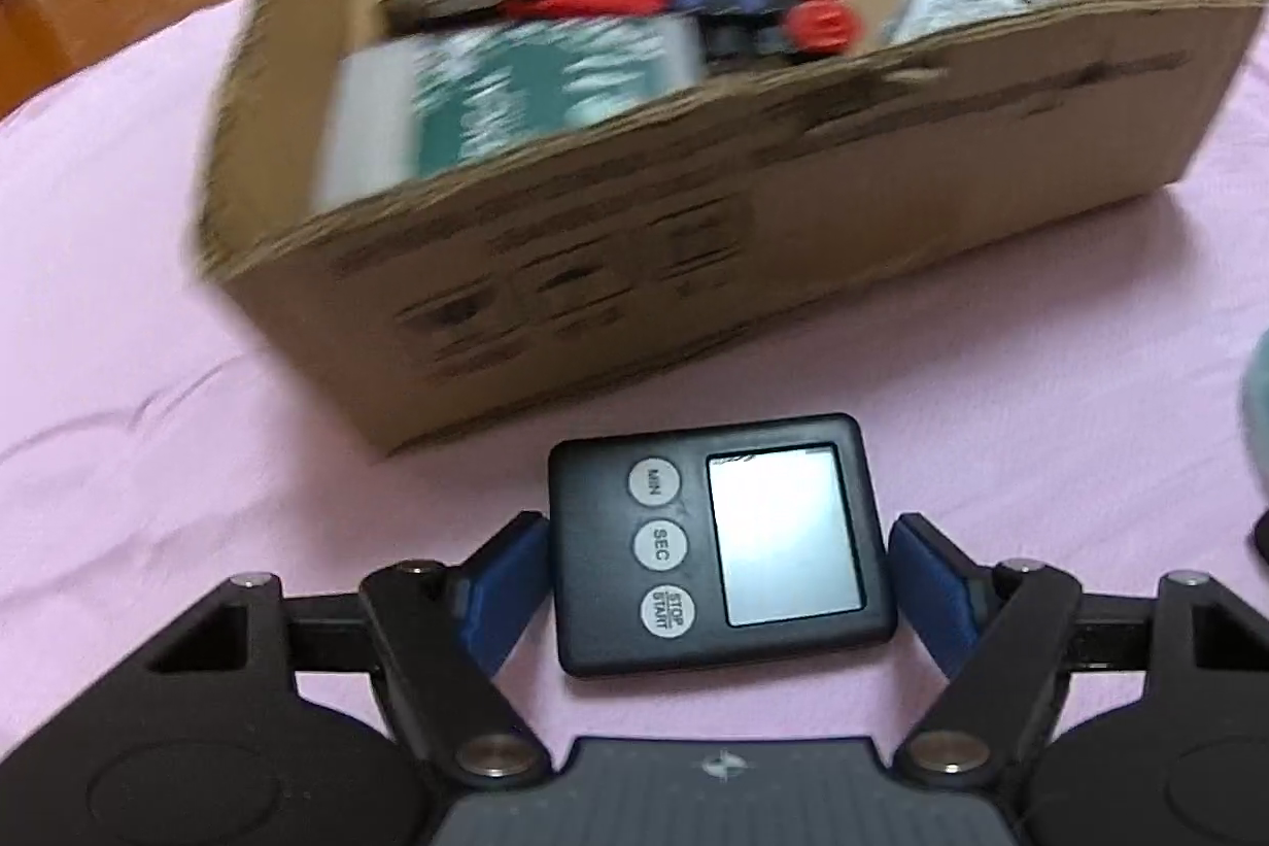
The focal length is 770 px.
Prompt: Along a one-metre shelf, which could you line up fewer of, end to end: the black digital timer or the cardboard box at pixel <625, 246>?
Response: The cardboard box

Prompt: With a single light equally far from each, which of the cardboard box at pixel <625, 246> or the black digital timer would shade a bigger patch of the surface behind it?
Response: The cardboard box

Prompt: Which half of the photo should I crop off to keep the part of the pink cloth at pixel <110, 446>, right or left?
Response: Right

